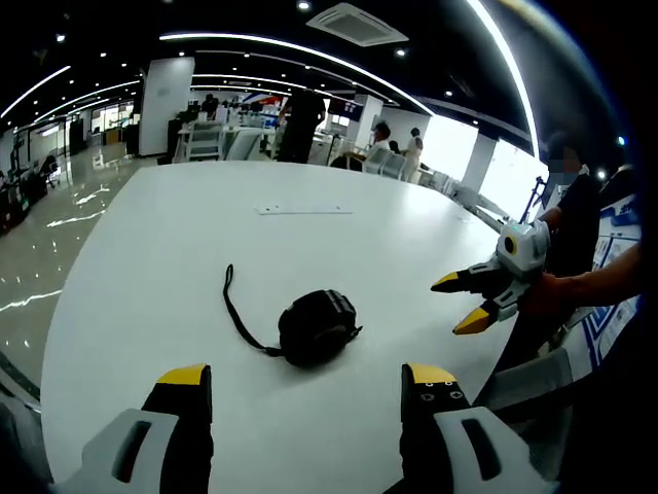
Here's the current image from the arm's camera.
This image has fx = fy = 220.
distance from camera to the spot at pixel (490, 314)?

around 20 centimetres

distance from camera to the tape measure located at (317, 325)?

around 21 centimetres

distance from camera to the spot at pixel (198, 135)?

around 228 centimetres

distance from camera to the spot at pixel (356, 173)?

around 121 centimetres

